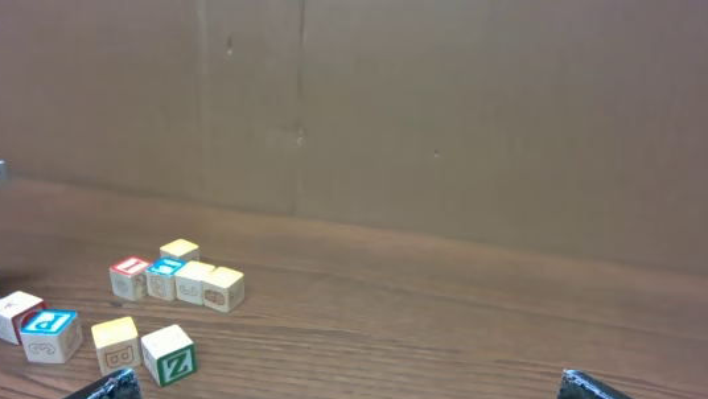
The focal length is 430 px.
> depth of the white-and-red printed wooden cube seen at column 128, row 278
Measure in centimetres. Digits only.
41.5
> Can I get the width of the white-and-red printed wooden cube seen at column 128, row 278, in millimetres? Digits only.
33
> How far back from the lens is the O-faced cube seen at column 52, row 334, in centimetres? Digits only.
32.9
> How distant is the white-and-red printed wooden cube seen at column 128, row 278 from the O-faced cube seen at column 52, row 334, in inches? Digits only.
3.7
